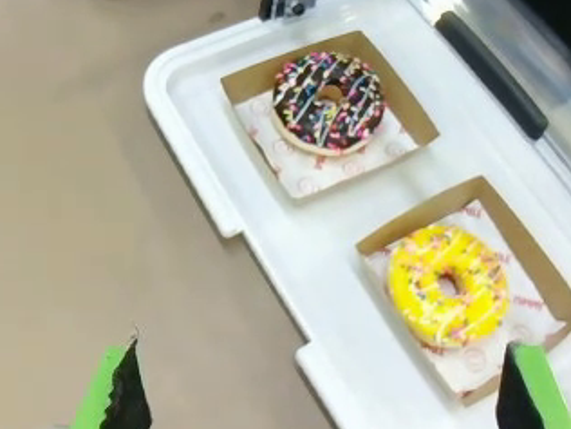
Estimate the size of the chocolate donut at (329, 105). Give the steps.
True size ≈ 9.0 cm
Opposite edges: (273, 104), (383, 104)
Apparent size = 383 − 273 = 110 px
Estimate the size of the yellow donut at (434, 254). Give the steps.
True size ≈ 8.9 cm
Opposite edges: (421, 230), (475, 338)
Apparent size = √((475 − 421)² + (338 − 230)²) = 121 px
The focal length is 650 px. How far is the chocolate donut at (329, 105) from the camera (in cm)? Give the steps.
Depth = focal length × true size ÷ apparent size = 650 × 9.0 ÷ 110 = 53.2 cm
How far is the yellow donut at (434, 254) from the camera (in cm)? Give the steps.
Depth = focal length × true size ÷ apparent size = 650 × 8.9 ÷ 121 = 47.8 cm
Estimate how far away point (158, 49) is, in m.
0.58
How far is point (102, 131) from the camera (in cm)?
53.2
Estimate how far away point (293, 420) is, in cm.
43.4
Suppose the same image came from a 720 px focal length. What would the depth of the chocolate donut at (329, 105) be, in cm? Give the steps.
Depth = focal length × true size ÷ apparent size = 720 × 9.0 ÷ 110 = 58.9 cm
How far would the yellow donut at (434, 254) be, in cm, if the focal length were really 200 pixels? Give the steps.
Depth = focal length × true size ÷ apparent size = 200 × 8.9 ÷ 121 = 14.7 cm
